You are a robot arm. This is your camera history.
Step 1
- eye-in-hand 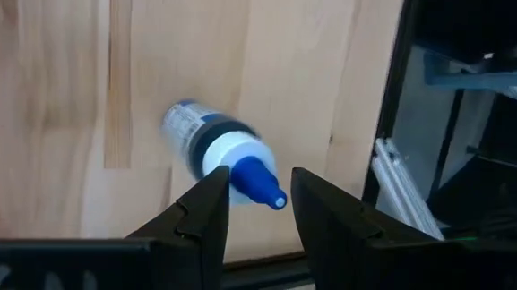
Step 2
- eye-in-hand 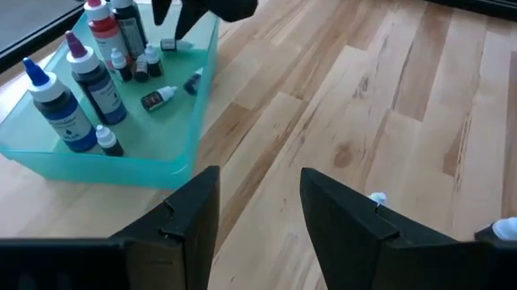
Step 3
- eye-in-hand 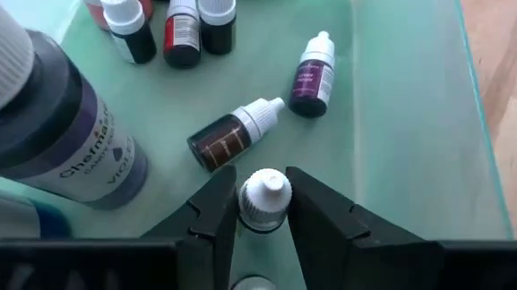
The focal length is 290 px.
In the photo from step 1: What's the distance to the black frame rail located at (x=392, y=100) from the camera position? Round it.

approx. 27 cm

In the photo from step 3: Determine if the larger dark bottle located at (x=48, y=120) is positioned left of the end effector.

yes

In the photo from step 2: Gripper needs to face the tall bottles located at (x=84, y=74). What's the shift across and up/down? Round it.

left: 17 cm / up: 1 cm

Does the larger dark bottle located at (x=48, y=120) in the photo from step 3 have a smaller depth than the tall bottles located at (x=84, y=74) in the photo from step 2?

yes

